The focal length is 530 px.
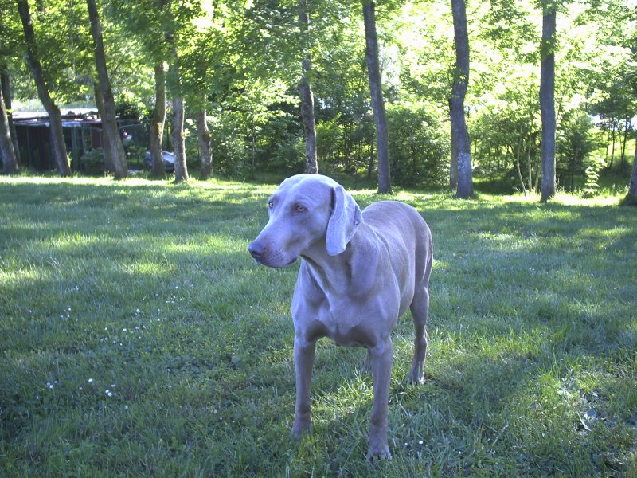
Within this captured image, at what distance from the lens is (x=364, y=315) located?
2.80 metres

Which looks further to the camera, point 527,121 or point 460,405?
point 527,121

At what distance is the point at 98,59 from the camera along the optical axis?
1680cm

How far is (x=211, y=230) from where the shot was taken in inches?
346

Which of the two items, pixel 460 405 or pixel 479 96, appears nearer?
pixel 460 405

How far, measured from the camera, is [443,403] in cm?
340

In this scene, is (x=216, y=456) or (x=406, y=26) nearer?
(x=216, y=456)

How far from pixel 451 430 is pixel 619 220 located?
8986 mm

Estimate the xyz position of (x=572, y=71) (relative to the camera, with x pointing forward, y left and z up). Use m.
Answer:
(19.03, -9.08, 6.00)

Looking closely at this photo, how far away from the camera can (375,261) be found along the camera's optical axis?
2.87 meters

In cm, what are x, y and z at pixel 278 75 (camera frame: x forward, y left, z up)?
(1380, 104, 425)

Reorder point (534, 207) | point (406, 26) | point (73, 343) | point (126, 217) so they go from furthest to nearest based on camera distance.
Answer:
point (406, 26), point (534, 207), point (126, 217), point (73, 343)

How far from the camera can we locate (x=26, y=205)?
428 inches

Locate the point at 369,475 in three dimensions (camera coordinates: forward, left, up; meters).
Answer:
(2.73, -0.26, -1.21)

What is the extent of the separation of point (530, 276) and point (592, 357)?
7.68ft

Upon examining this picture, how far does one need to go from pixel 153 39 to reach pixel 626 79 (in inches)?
660

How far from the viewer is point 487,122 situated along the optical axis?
85.7ft

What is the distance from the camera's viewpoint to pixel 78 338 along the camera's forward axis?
14.2 ft

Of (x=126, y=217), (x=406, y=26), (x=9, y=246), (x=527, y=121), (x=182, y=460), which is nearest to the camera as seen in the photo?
(x=182, y=460)

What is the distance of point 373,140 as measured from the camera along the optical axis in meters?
29.2

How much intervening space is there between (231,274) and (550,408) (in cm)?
379

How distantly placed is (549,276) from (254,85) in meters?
13.3

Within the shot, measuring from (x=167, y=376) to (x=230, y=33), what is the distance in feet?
39.7
